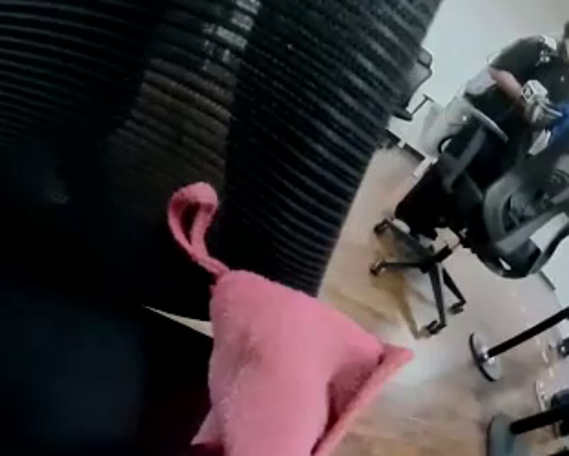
[request] Depth to the cloth seen at 278,383, please. Tell me briefly.
[reply] Its depth is about 0.084 m.
[request] What's the camera depth reading for the spot at 475,385? Tell me briefly.
[reply] The depth is 1.034 m.
[request] How far back from the lens is the spot at 458,411? Tell me briefly.
[reply] Roughly 0.875 m.
[request] I want to know how far the spot at 6,331 is from the cloth seen at 278,383. Tell me briefly.
[reply] 0.146 m
[request] How far from the camera would you say the spot at 489,146 is? Tell me briefly.
[reply] It's roughly 0.957 m from the lens.
[request] Find the distance between the spot at 130,433 and the camera. Tell me briefly.
[reply] About 0.089 m.
[request] Depth difference? the spot at 416,290 vs. the spot at 6,331. Tell me briefly.
[reply] Approximately 1.221 m.
[request] what depth is the spot at 22,334 at
Tell me briefly.
[reply] 0.100 m, roughly.
